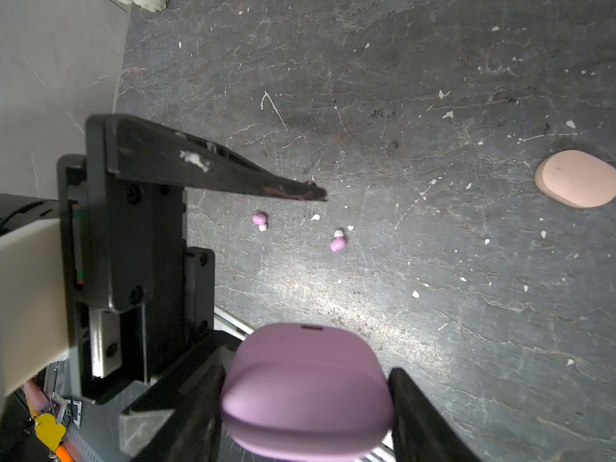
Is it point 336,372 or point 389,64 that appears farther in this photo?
point 389,64

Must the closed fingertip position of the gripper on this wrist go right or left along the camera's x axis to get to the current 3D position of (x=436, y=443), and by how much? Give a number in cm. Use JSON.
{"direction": "right", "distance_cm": 3.0}

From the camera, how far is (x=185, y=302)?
0.141 m

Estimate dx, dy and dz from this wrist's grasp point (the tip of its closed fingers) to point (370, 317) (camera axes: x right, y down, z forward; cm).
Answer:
(8.2, 5.8, 25.2)

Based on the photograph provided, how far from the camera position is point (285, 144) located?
0.382m

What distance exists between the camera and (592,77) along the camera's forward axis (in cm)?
25.3

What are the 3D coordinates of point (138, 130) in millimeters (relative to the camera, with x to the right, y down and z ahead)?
(-60, -33, 91)

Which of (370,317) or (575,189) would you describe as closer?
(575,189)

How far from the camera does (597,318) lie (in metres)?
0.261

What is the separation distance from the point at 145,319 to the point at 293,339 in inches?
2.78

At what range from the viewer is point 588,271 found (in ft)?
0.858

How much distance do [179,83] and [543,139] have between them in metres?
0.526

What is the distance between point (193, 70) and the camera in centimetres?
43.8

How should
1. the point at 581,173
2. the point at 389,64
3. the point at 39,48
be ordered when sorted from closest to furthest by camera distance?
1. the point at 581,173
2. the point at 389,64
3. the point at 39,48

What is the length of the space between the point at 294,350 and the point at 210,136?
418mm

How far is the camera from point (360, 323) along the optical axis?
352 mm

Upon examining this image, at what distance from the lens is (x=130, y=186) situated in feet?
0.335

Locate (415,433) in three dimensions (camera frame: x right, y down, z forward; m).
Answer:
(0.029, 0.051, 0.069)

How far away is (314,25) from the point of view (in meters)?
0.355

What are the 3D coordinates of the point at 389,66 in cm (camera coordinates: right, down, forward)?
(10.1, -19.1, 32.1)

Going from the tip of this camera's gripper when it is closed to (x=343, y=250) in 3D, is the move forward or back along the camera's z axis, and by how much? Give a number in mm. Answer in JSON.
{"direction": "forward", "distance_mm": 261}

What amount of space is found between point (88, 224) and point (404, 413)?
0.128 m

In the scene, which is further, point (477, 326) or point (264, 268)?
point (264, 268)

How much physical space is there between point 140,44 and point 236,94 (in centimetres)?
24.8

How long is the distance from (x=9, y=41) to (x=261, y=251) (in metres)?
0.538

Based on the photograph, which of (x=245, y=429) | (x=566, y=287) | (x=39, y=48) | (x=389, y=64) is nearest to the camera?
(x=245, y=429)

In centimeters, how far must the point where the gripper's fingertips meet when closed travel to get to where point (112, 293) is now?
8.3
